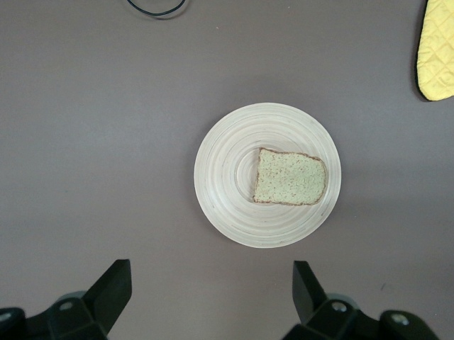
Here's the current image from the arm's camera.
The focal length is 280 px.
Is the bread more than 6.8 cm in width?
Yes
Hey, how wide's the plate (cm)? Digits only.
31
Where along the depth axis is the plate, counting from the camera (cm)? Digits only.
58
